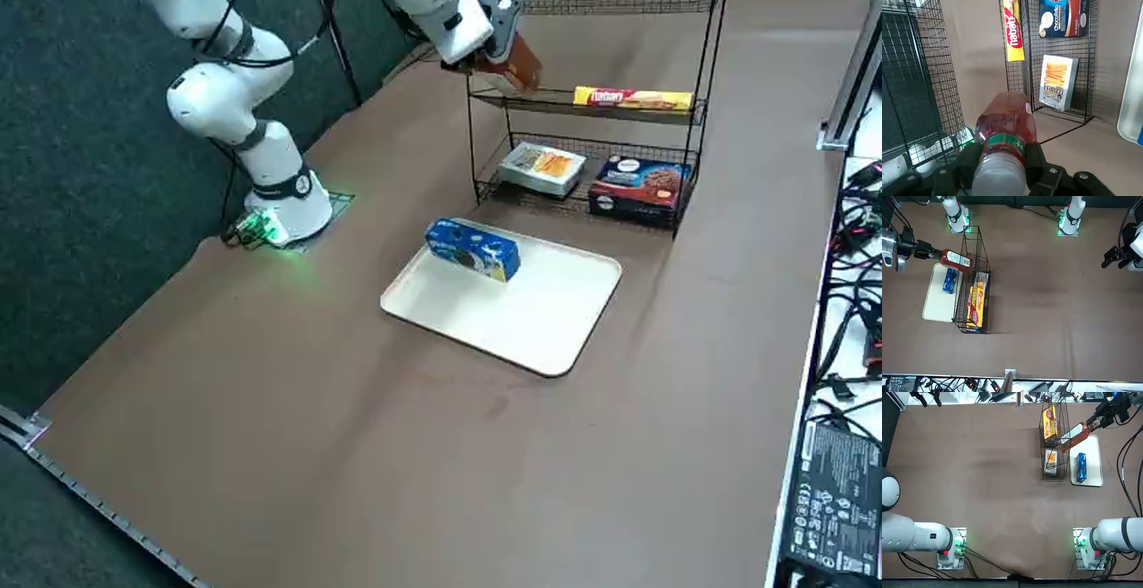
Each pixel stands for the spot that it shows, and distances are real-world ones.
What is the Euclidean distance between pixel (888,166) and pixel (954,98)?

Approximately 57.4 cm

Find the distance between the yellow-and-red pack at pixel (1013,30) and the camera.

Approximately 32.3 cm

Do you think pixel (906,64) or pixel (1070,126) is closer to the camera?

Pixel (1070,126)

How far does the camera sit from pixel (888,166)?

Approximately 88.7 cm

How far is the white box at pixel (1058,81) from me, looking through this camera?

Approximately 46.6 cm

